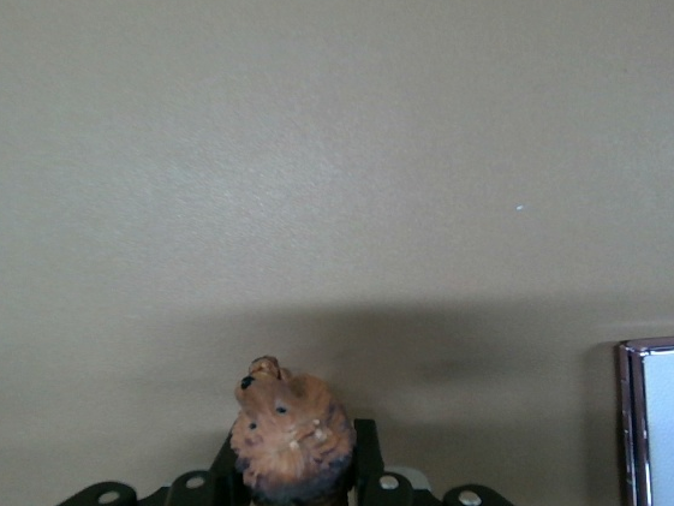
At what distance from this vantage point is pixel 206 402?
0.179 metres

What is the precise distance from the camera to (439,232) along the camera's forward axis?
0.591 feet

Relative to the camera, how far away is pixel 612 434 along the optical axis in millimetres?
179

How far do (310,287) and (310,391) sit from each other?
56 mm

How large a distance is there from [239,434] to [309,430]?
19mm

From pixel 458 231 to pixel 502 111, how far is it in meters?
0.049

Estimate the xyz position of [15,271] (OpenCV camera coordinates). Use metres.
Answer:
(-0.125, 0.007, 0.178)

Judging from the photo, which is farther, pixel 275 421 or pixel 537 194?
pixel 537 194

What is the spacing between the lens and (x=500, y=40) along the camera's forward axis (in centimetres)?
18.1

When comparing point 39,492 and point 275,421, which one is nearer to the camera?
point 275,421

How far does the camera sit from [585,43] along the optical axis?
18.1 centimetres

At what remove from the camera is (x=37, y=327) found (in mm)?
178

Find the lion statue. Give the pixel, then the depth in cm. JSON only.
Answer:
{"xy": [288, 440], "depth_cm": 11.9}

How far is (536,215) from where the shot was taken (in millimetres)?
181

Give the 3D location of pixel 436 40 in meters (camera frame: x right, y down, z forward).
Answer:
(0.038, -0.081, 0.181)

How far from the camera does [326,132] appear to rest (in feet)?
0.591

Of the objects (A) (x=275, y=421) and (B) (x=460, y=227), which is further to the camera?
(B) (x=460, y=227)

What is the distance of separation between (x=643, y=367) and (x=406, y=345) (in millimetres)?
88
